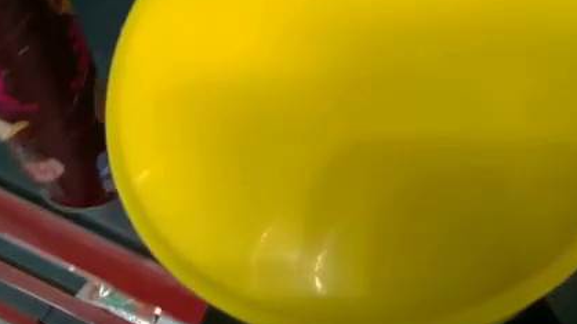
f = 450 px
Question: What is the distance between the camera and the surface at <53, 98>? Report lengths in millimeters. Tell me briefly.
Answer: I'd estimate 229 mm.

Question: What's the range from the camera to the surface at <72, 72>? Report lengths in millimeters. Tell me briefly.
Answer: I'd estimate 233 mm.

Question: What's the length of the vector from the surface at <61, 224> to the surface at <123, 244>? Report lengths in millimeters. Tell me briefly.
Answer: Roughly 49 mm.

Question: For this image, determine the depth of the surface at <61, 224>. Report lengths in millimeters. Tell me briefly.
Answer: The camera is 321 mm from the surface at <61, 224>.

Question: Am I right that the surface at <50, 134> is closer to the camera than the surface at <18, 182>, or not?
Answer: Yes

Question: What distance is the surface at <123, 244> from the camera at? Report lengths in millimeters. Tell me briefly.
Answer: The depth is 309 mm.

Question: Depth to the surface at <65, 150>, please. Report lengths in millimeters. Tell me briefly.
Answer: Around 256 mm.

Question: Next, the distance between the surface at <53, 98> and the surface at <65, 150>. Report lengths in millimeters. Tell me briefly.
Answer: Best guess: 38 mm.

